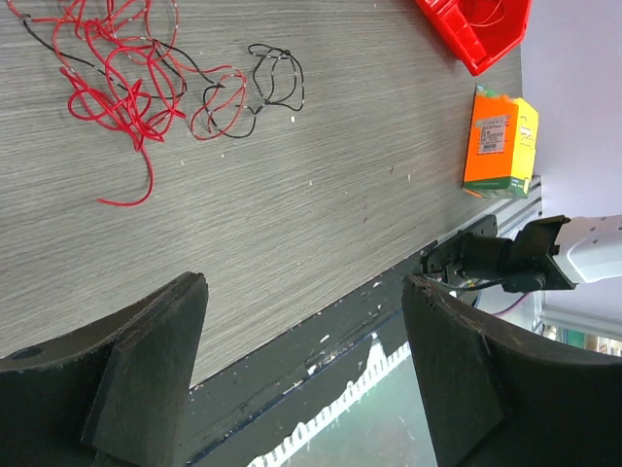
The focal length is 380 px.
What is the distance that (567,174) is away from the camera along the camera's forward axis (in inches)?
27.85

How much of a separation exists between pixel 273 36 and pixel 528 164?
1.313ft

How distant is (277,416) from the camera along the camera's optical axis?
364 millimetres

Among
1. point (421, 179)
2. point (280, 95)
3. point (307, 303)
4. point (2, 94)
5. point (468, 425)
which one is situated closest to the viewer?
point (468, 425)

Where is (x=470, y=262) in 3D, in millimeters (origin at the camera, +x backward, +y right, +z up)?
(-529, 221, -37)

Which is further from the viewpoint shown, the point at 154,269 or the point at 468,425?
the point at 154,269

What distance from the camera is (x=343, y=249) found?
407mm

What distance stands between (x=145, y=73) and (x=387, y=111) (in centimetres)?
26.5

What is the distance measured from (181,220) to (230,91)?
0.111 metres

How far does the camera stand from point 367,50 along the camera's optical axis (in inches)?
15.91

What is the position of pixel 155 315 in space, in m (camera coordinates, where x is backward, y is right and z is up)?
(-0.098, -0.041, -0.021)

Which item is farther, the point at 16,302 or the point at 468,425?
the point at 16,302

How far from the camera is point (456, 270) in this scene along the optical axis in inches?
21.26

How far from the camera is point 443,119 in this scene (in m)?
0.508

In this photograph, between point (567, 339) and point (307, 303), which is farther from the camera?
point (567, 339)

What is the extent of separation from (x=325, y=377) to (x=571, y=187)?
61.5cm

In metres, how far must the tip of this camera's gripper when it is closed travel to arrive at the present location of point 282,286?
0.213

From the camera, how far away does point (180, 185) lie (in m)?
0.288

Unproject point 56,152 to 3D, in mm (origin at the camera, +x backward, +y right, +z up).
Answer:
(-236, -159, 52)

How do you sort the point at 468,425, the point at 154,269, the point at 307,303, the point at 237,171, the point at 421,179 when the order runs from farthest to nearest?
the point at 421,179, the point at 307,303, the point at 237,171, the point at 154,269, the point at 468,425

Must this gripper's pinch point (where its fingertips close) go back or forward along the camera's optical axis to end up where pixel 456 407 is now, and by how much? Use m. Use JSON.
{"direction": "back", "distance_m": 0.054}

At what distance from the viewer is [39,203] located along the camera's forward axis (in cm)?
23.2

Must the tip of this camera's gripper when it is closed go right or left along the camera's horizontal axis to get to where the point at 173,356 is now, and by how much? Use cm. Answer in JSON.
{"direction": "left", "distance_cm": 3.7}

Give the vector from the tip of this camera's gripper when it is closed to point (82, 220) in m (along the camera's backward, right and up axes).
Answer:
(-0.098, -0.147, 0.028)

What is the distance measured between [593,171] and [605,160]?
0.090 ft

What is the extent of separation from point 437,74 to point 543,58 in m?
0.315

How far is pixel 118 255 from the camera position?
26.4 cm
